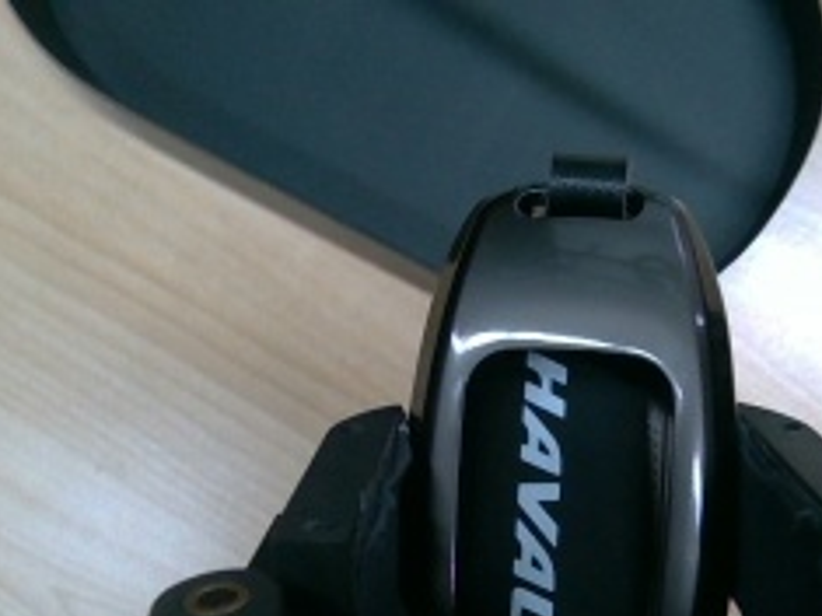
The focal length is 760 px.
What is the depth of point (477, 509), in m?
0.083
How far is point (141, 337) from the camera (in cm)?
29.5
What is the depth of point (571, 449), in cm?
8.1
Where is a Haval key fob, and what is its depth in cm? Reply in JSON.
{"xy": [571, 418], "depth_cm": 8.1}
